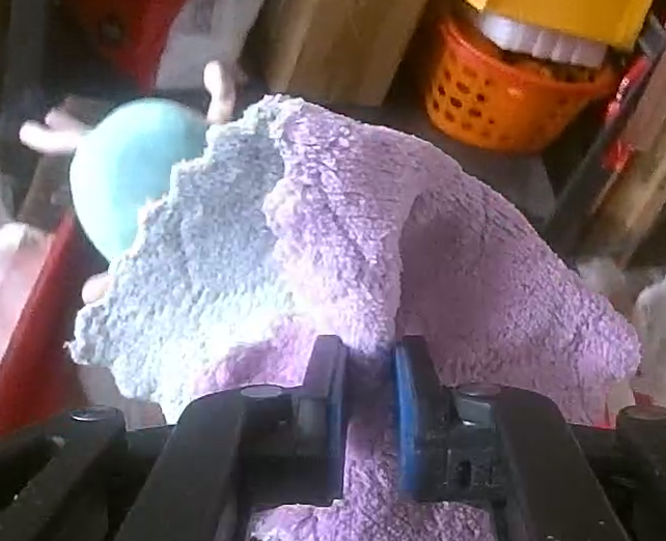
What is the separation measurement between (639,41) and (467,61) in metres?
0.180

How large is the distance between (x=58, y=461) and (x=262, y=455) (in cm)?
2.4

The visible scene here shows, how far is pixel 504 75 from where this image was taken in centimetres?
77.3

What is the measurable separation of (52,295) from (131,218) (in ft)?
0.206

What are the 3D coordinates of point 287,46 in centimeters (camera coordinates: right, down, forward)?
(-4.5, -21.9, 73.7)

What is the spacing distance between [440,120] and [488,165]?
0.237 feet

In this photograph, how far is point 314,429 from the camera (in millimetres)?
95

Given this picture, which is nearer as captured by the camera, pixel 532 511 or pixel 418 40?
pixel 532 511

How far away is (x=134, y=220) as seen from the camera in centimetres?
30.1

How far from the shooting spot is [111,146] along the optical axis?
315mm

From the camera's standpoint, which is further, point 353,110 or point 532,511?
point 353,110

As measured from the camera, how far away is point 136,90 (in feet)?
2.365

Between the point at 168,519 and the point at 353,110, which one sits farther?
the point at 353,110

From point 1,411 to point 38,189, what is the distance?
8.14 inches

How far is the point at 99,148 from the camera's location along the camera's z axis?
12.45 inches

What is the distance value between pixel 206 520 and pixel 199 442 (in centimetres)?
1.8

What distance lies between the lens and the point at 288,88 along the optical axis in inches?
30.21

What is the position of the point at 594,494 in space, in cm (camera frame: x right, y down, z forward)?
(2.6, 2.3, 7.4)

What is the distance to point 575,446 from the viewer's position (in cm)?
8.4

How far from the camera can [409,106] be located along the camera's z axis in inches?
33.36

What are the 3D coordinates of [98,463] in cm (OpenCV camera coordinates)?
(-2.7, 2.3, 8.6)
